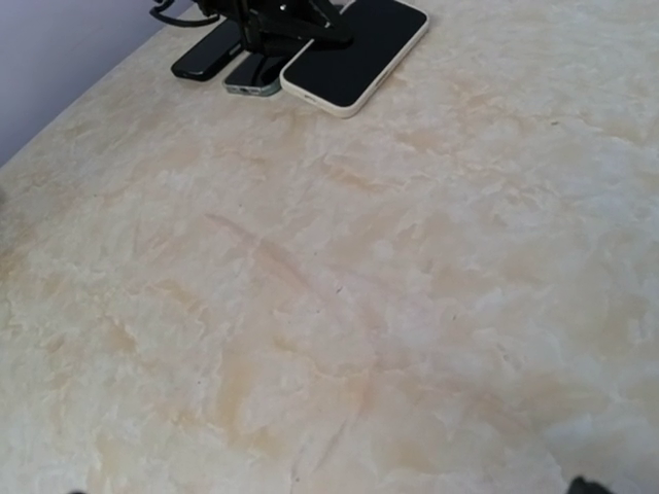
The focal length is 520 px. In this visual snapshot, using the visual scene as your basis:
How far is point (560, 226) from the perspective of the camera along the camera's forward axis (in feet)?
0.95

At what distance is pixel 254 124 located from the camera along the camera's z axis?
1.531 feet

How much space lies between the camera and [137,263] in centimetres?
40.3

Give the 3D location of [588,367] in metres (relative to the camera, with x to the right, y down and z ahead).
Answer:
(0.128, 0.058, 0.235)

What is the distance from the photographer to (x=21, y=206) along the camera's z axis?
54.5cm

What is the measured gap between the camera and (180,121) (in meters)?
0.52

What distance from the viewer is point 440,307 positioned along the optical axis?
11.27 inches

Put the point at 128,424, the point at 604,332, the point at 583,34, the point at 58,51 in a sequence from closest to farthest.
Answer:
the point at 604,332 → the point at 128,424 → the point at 583,34 → the point at 58,51

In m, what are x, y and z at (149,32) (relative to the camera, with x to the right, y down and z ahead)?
(-0.270, -0.333, 0.756)

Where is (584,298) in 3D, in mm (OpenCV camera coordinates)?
(136, 27, 257)

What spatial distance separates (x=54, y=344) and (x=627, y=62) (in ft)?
1.61

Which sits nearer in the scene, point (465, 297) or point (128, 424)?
point (465, 297)

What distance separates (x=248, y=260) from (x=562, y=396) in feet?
0.72

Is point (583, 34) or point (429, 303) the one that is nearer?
point (429, 303)

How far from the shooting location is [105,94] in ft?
2.14

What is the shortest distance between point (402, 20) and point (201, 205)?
25.1 cm

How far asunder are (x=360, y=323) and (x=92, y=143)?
0.43 metres

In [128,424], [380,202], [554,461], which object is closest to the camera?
[554,461]

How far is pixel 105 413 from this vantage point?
32.0cm

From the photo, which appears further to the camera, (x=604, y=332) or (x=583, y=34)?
(x=583, y=34)

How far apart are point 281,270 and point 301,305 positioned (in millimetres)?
34

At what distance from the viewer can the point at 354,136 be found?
15.93 inches

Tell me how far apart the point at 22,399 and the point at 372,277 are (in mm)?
276
